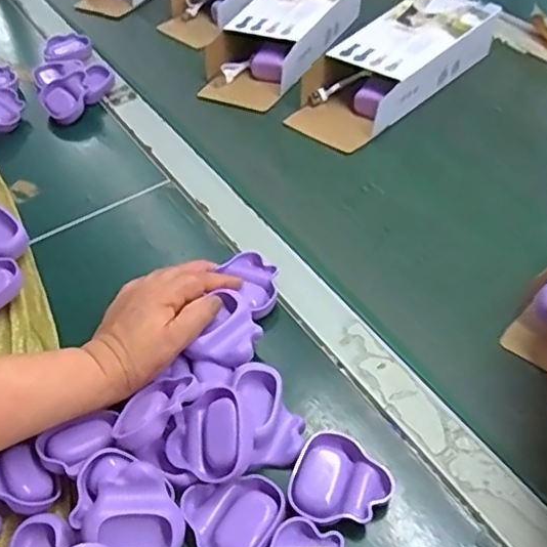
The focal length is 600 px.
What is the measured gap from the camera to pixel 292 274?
1.688 feet

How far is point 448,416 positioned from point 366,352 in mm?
76

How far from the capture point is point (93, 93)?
2.326 feet

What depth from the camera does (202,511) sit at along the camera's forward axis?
0.372 metres

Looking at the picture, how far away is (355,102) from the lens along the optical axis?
67.2 centimetres

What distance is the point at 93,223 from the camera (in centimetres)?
58.2

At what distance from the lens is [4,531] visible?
1.204ft

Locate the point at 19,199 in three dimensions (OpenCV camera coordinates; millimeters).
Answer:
(-264, -75, 613)

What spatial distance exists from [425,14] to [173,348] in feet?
1.608

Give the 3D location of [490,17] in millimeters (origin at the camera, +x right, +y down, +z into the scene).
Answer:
(225, -263, 704)

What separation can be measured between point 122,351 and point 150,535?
0.128m

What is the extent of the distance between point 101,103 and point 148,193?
0.180m

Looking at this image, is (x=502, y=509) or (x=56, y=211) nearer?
(x=502, y=509)

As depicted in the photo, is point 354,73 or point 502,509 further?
point 354,73

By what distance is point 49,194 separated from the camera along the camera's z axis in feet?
2.040

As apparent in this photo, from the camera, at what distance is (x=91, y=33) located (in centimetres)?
89.5

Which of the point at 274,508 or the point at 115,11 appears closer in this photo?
the point at 274,508

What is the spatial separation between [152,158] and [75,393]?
1.097 ft

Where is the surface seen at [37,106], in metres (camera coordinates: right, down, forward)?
(-0.291, -0.201, 0.743)

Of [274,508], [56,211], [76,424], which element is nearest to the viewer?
[274,508]

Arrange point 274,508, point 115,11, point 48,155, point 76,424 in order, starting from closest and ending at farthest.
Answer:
point 274,508 → point 76,424 → point 48,155 → point 115,11

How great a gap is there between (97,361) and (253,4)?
0.525 metres

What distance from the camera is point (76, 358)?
0.400 meters
